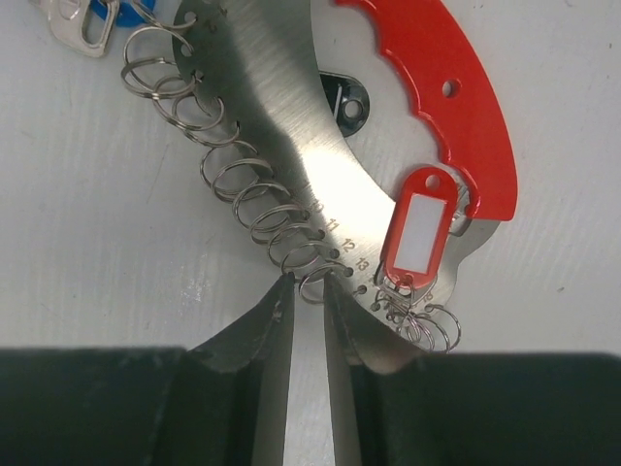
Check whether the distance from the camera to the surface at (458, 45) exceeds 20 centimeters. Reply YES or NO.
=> NO
